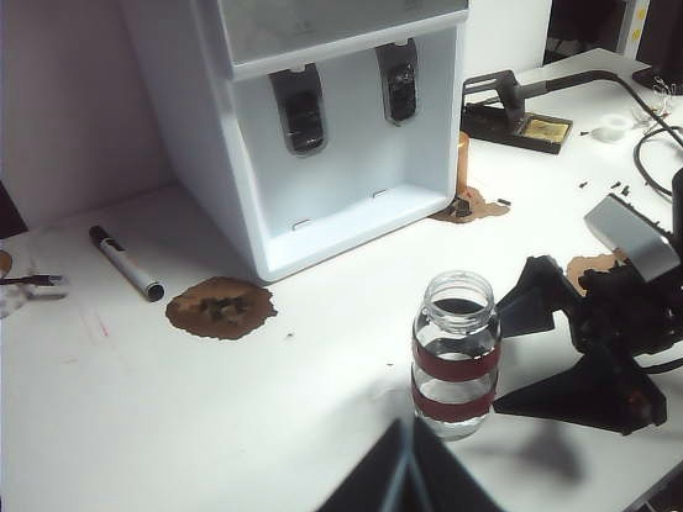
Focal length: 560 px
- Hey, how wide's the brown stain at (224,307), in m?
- 0.106 metres
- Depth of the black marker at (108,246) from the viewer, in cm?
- 61.2 centimetres
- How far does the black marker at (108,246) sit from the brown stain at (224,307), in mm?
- 170 millimetres
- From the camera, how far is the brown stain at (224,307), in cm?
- 55.1 centimetres
